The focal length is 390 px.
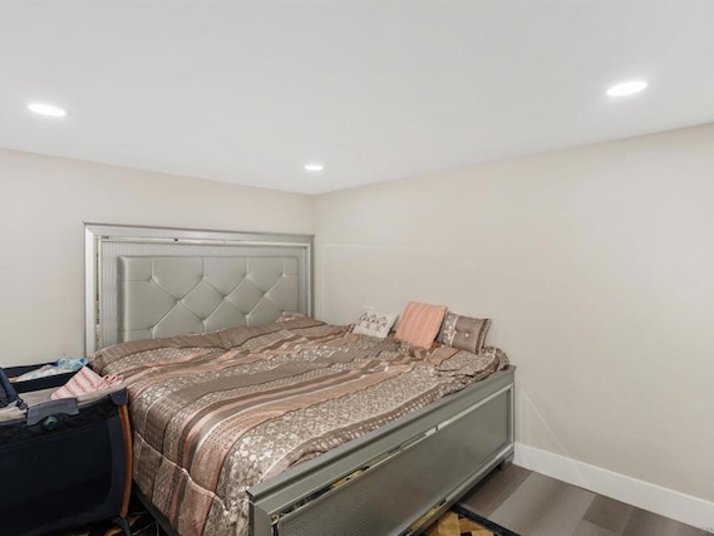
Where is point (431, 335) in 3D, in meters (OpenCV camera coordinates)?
(0.60, 0.55, 3.13)

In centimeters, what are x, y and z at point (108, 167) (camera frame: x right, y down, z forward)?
(-192, -77, 304)

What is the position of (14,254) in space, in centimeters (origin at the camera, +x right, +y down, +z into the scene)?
(-229, -9, 264)

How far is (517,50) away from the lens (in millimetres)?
1426

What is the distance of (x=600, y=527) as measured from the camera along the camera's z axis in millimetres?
2199

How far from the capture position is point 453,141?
248 cm

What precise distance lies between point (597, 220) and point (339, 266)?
246 cm

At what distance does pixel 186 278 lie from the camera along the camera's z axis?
11.0 feet

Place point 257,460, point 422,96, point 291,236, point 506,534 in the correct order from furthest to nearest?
point 291,236, point 506,534, point 422,96, point 257,460

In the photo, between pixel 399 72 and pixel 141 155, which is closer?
pixel 399 72

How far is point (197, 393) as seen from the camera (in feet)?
6.97

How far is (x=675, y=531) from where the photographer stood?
217 centimetres

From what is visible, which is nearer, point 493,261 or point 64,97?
point 64,97

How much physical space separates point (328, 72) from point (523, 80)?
0.84 m

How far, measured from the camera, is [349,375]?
2.48 metres

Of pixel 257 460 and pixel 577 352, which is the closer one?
pixel 257 460

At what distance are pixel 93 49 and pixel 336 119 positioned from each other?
1.09m

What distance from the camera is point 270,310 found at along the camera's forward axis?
3.99 m

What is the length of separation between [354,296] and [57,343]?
8.10 feet

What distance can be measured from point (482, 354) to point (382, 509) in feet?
4.68

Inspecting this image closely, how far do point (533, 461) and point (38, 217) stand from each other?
3.89m

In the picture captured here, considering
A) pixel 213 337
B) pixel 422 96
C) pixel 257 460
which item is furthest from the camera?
pixel 213 337

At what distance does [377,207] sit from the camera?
3836mm
